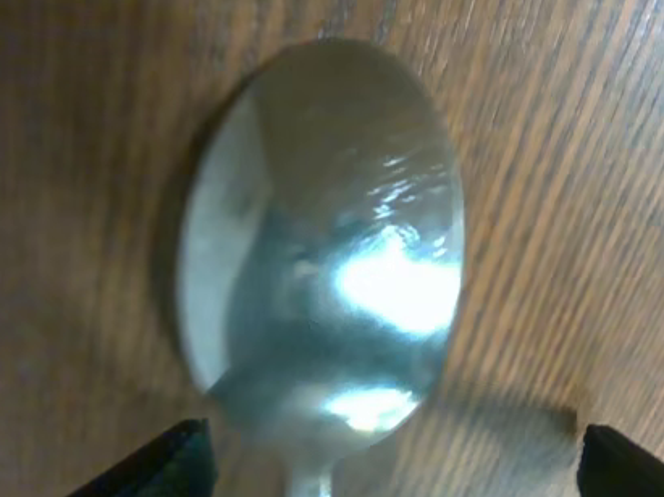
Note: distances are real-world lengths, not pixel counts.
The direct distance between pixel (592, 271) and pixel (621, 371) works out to 0.02 metres.
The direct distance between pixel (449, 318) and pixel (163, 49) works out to 0.06 metres.
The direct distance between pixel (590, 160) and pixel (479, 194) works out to 0.02 metres.
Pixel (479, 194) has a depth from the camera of 0.08 metres.
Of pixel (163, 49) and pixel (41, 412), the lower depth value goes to pixel (163, 49).
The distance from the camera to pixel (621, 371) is 0.09 metres.
